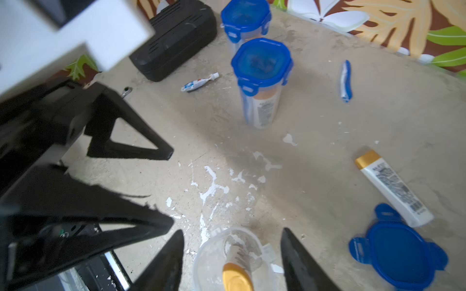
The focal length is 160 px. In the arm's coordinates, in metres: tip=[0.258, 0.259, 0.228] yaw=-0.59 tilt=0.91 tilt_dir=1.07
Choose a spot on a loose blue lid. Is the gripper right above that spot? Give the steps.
Loose blue lid: at (398, 254)
Spot straight below the gripper: (247, 232)
Offset right in the image ≈ 0.228 m
Offset up in the image ≈ -0.028 m
Image right, in the arm's axes = (cos(yaw), sin(yaw)) = (cos(-0.59), sin(-0.59)) = (0.831, -0.556)
Image up, in the arm's axes = (-sin(yaw), cos(yaw)) = (0.556, 0.831)
Move = offset right * image right + offset up * image up = 0.228 * (0.831, -0.556) + (-0.028) * (0.556, 0.831) = (0.174, -0.150) m
Goal = tip + move = (0.258, 0.259) + (0.174, -0.150) = (0.432, 0.109) m
Distance to move = sqrt(0.174^2 + (-0.150)^2) = 0.230 m
Lined up (within 0.02 m)? 0.230 >= 0.02, so no
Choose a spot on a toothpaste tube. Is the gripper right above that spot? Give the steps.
Toothpaste tube: at (199, 83)
Spot straight below the gripper: (247, 232)
Offset right in the image ≈ -0.109 m
Offset up in the image ≈ 0.313 m
Image right, in the arm's axes = (cos(yaw), sin(yaw)) = (cos(-0.59), sin(-0.59)) = (0.831, -0.556)
Image up, in the arm's axes = (-sin(yaw), cos(yaw)) = (0.556, 0.831)
Move = offset right * image right + offset up * image up = -0.109 * (0.831, -0.556) + 0.313 * (0.556, 0.831) = (0.083, 0.321) m
Goal = tip + move = (0.258, 0.259) + (0.083, 0.321) = (0.341, 0.580) m
Distance to move = sqrt(0.083^2 + 0.321^2) = 0.332 m
Lined up (within 0.02 m)? 0.332 >= 0.02, so no
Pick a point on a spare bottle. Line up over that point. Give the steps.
Spare bottle: at (393, 186)
Spot straight below the gripper: (247, 232)
Offset right in the image ≈ 0.239 m
Offset up in the image ≈ 0.064 m
Image right, in the arm's axes = (cos(yaw), sin(yaw)) = (cos(-0.59), sin(-0.59)) = (0.831, -0.556)
Image up, in the arm's axes = (-sin(yaw), cos(yaw)) = (0.556, 0.831)
Move = offset right * image right + offset up * image up = 0.239 * (0.831, -0.556) + 0.064 * (0.556, 0.831) = (0.234, -0.080) m
Goal = tip + move = (0.258, 0.259) + (0.234, -0.080) = (0.492, 0.179) m
Distance to move = sqrt(0.234^2 + (-0.080)^2) = 0.247 m
Already lined up (within 0.02 m)? 0.247 >= 0.02, so no
